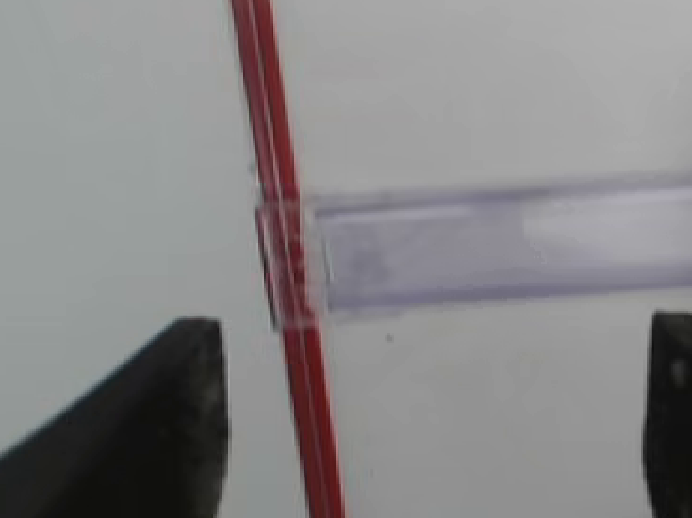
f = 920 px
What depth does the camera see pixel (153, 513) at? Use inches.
Approximately 3.9 in.
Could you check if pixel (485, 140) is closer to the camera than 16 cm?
Nope.
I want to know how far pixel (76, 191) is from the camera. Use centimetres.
27.5 cm.
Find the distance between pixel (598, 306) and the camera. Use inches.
Roughly 10.4 in.
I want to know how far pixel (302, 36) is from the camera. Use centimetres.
Around 24.6 cm.
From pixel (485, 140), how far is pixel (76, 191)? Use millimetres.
Best guess: 119 mm.
